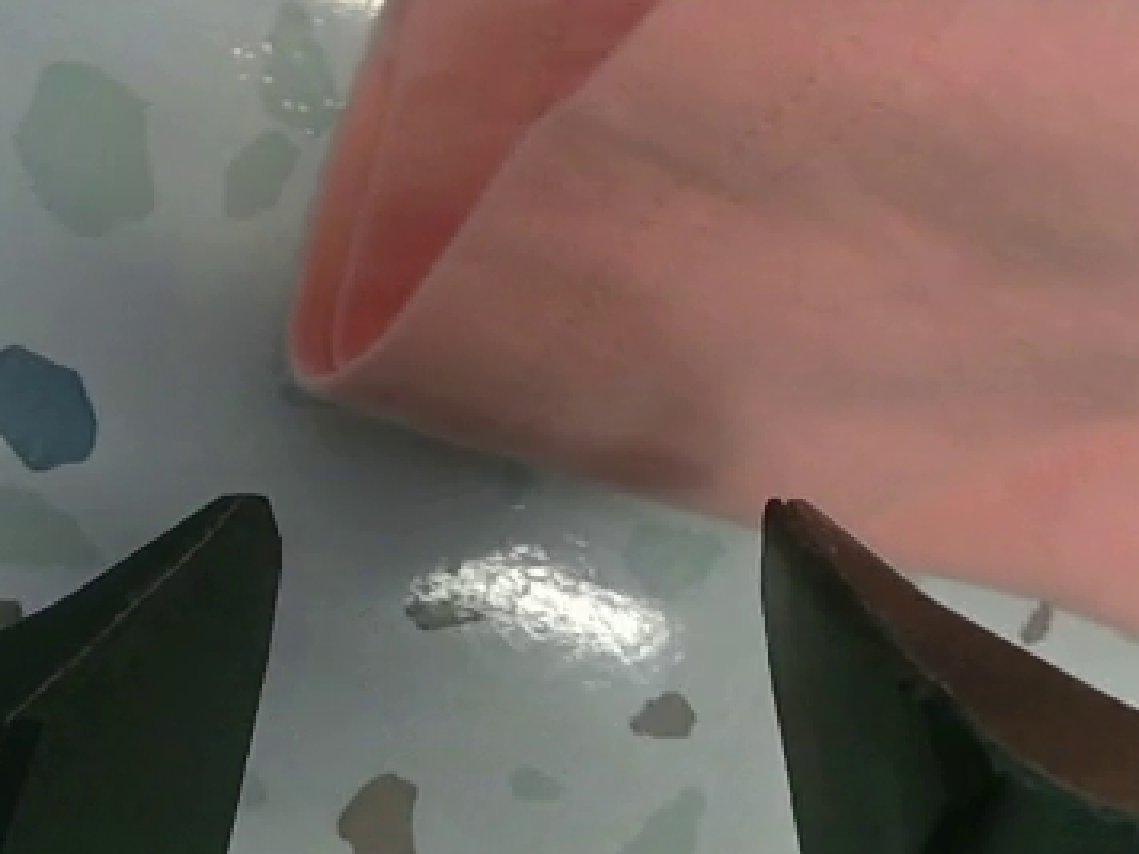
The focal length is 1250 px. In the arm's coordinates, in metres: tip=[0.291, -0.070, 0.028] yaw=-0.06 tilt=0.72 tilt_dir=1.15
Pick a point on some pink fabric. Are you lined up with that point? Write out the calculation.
Pink fabric: pixel (971, 139)
Where the gripper would land, going straight down: (476, 481)
Gap right in the picture ≈ 0.042 m
Gap up in the picture ≈ 0.047 m
Picture right, in the arm's axes = (cos(yaw), sin(yaw)) = (cos(-0.06), sin(-0.06)) = (0.998, -0.060)
Picture up, in the arm's axes = (-sin(yaw), cos(yaw)) = (0.060, 0.998)
Move = gap right × picture right + gap up × picture up = 0.042 × (0.998, -0.060) + 0.047 × (0.060, 0.998) = (0.045, 0.044) m
Target = tip + move = (0.291, -0.070) + (0.045, 0.044) = (0.336, -0.026) m
Distance to move = √(0.045² + 0.044²) = 0.063 m
Lined up (within 0.02 m)? 0.063 ≥ 0.02, so no
